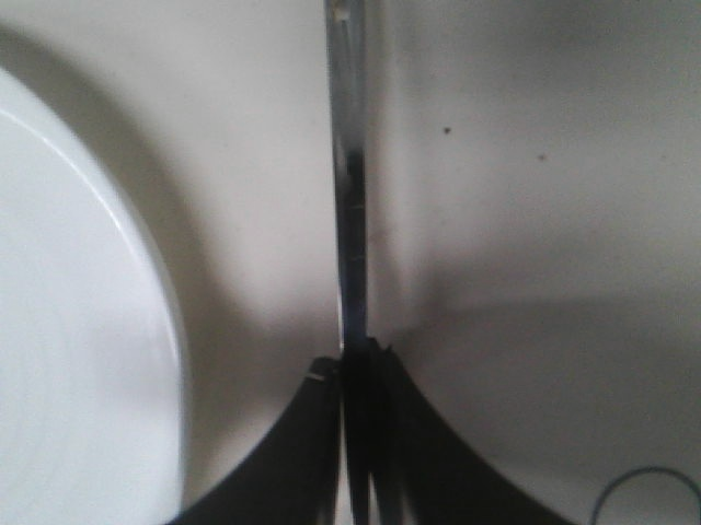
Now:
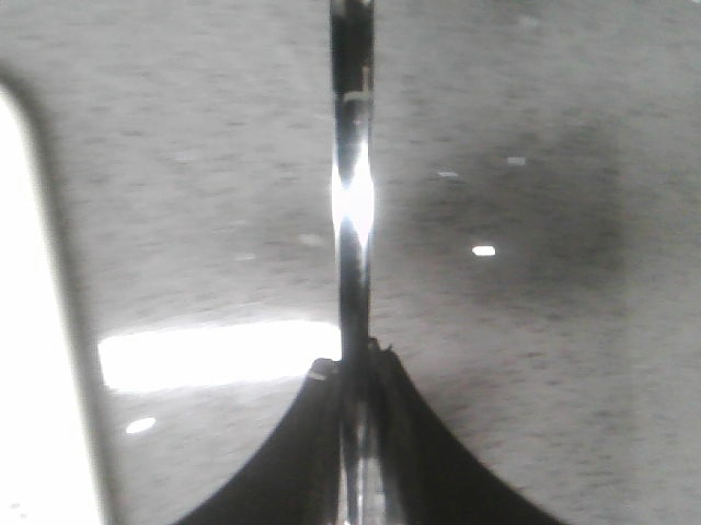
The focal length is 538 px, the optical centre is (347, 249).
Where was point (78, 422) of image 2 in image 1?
out of view
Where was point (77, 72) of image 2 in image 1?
out of view
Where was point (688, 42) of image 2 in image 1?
out of view
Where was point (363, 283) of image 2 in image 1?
moved
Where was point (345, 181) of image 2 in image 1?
moved
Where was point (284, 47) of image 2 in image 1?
out of view
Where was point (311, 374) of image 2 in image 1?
on the gripper
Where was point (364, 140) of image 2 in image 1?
moved
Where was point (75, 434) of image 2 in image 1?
out of view
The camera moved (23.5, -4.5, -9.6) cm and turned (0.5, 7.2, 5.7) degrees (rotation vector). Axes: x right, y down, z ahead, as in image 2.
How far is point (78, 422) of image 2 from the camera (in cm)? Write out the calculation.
Same point in image 1: out of view, so can't triangulate
Estimated depth ~ 22.3 cm
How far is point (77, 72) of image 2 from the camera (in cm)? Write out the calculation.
Same point in image 1: out of view, so can't triangulate
Estimated depth ~ 21.2 cm
